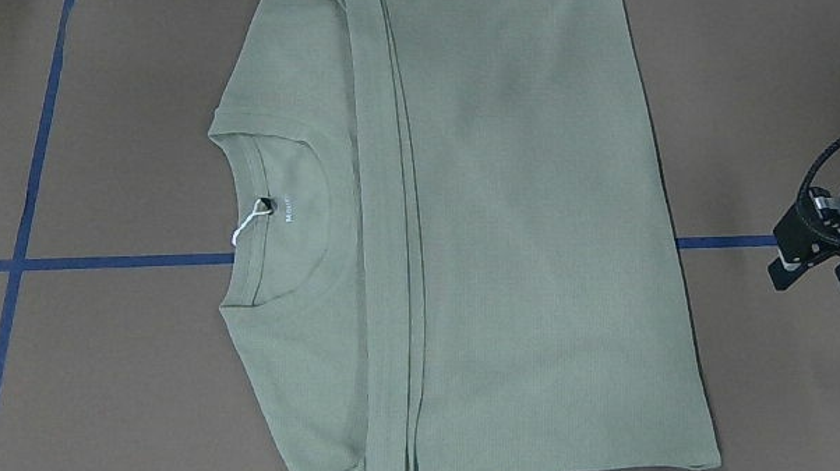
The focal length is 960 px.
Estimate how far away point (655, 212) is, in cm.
84.0
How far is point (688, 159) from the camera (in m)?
0.880
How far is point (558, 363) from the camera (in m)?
0.789
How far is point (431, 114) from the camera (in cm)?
88.3
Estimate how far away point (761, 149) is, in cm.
88.5
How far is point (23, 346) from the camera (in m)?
0.782
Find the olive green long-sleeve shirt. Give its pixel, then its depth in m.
(454, 248), 0.825 m
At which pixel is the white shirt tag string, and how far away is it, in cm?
(256, 211), 83.4 cm
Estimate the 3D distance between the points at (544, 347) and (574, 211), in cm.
12.1
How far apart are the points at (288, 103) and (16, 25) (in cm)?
27.7
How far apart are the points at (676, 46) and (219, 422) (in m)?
0.519
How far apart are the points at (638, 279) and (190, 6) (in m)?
0.496
